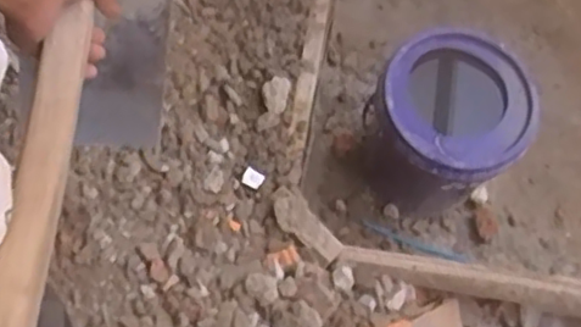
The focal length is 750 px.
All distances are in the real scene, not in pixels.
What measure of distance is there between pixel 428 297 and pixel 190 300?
1.634 feet

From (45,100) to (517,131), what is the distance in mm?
1037

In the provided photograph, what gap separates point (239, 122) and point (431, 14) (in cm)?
78.9

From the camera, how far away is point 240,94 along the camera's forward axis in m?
1.39

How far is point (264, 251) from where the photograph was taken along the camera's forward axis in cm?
128.4

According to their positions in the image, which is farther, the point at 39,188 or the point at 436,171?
the point at 436,171

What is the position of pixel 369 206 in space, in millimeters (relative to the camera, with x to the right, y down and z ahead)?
(174, 94, 1664)

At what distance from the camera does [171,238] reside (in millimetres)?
1264

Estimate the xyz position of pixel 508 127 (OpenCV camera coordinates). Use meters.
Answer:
(0.417, -0.070, 1.435)

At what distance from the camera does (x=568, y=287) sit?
1340mm

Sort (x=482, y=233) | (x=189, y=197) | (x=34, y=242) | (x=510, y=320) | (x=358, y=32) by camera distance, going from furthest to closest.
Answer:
(x=358, y=32) > (x=482, y=233) > (x=510, y=320) > (x=189, y=197) > (x=34, y=242)

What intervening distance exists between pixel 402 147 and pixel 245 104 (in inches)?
11.91

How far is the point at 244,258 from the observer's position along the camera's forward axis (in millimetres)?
1277

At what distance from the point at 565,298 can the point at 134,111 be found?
2.857 feet

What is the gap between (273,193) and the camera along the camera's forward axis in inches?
52.43

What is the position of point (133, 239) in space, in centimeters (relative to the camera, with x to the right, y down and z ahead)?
(-25.0, 12.0, 120.8)

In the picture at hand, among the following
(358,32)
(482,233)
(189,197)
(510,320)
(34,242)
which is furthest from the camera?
(358,32)

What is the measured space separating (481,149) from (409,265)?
255 millimetres

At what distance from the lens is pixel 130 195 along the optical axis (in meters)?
1.25

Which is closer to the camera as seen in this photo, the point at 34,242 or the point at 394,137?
the point at 34,242

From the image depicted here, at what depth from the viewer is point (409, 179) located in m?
1.63

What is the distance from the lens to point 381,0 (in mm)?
1909

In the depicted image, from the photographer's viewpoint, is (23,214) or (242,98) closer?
(23,214)
